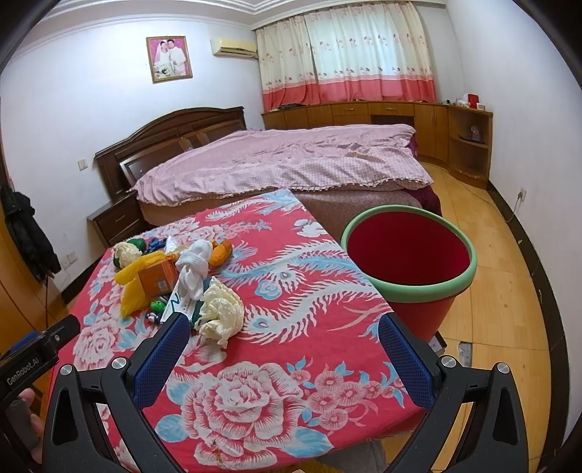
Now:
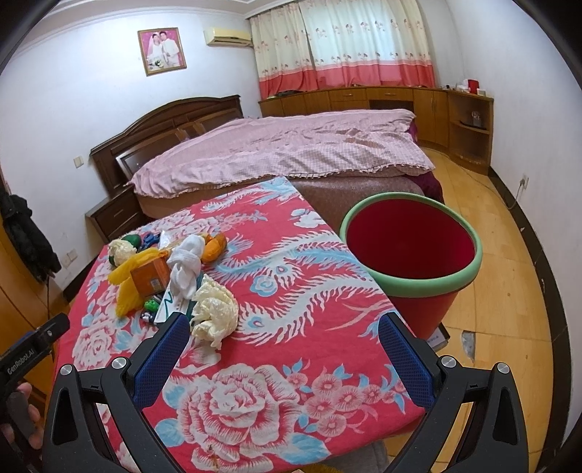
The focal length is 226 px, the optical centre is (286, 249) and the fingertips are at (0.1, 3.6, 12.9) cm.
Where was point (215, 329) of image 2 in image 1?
[223, 328]
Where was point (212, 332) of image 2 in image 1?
[220, 330]
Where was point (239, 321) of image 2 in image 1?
[244, 322]
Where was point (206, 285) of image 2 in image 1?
[213, 286]
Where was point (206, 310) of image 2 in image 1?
[213, 310]
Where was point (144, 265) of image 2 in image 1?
[152, 267]
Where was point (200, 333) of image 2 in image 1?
[207, 331]
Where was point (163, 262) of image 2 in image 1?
[170, 265]
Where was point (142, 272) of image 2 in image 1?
[149, 273]
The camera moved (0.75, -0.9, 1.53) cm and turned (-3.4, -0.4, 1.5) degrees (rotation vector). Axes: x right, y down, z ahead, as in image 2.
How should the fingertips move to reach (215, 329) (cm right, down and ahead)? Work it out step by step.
Match in image 1: (223, 328)
Lens distortion: too large to triangulate
Estimated depth ≈ 19.6 cm
Right of the camera ≈ -6.7 cm
Down from the camera ≈ 7.6 cm
From the fingertips = (right, down, depth) − fingertips = (-6.7, 7.6, 19.6) − (0.1, 3.6, 12.9) = (-6.8, 4.0, 6.7) cm
If I closed now, would that point be between the fingertips? no
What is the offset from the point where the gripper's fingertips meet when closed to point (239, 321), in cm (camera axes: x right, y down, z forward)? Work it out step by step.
Match in image 1: (244, 322)
Lens distortion: small
Corrected for the turn = (244, 322) rotated by (3.4, 0.4, -1.5) degrees = (248, 308)
Shift in y = 308 − 321 = -13 px
Pixels from centre = 308 − 249 = 59 px
Depth = (focal length × move down − pixels from centre × move ahead) / shift = (226 × (-0.9) − 59 × 1.53) / (-13) = (-203.4 − 90.27) / (-13) = -293.67 / (-13) = 22.6 cm
Right of the camera ≈ -5.0 cm
Down from the camera ≈ 7.6 cm
From the fingertips = (right, down, depth) − fingertips = (-5.0, 7.6, 22.6) − (0.1, 3.6, 12.9) = (-5.1, 4.0, 9.7) cm
If I closed now, would that point be between the fingertips? no
